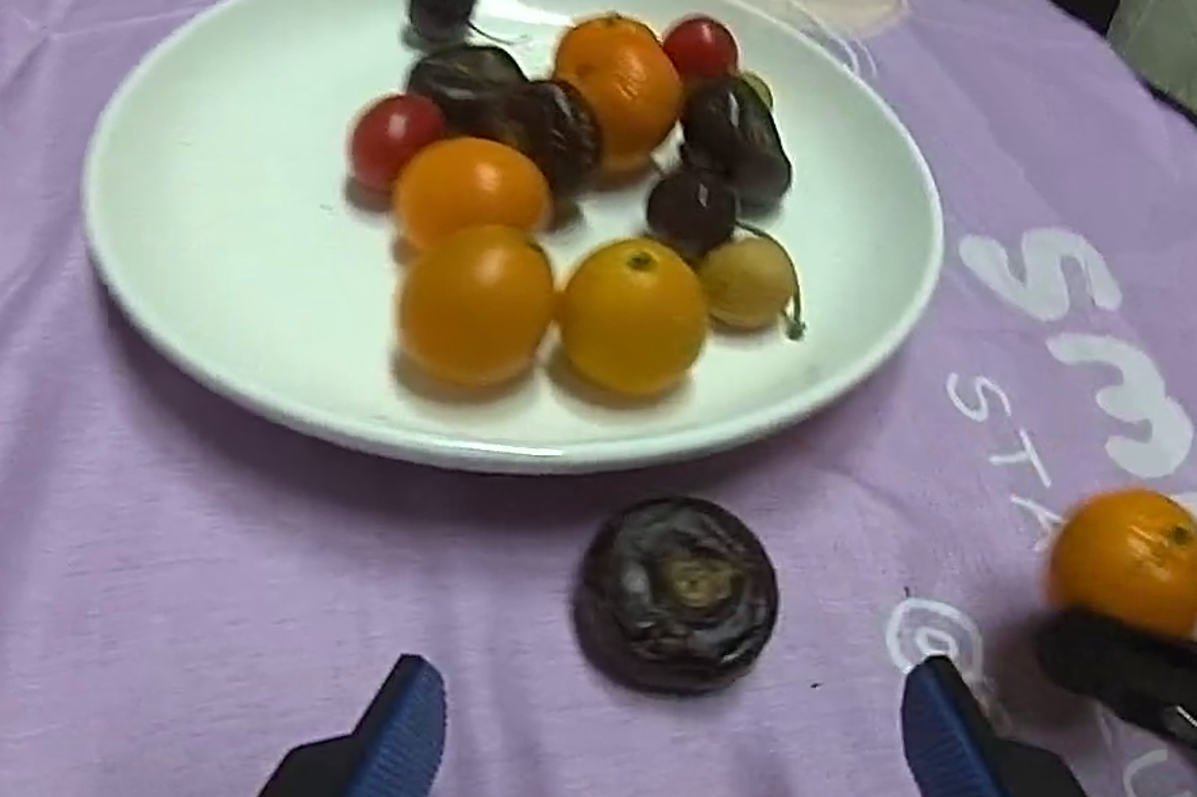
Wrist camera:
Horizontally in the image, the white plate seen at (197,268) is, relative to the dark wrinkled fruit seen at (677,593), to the left.
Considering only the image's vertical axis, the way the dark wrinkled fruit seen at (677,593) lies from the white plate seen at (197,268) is down.
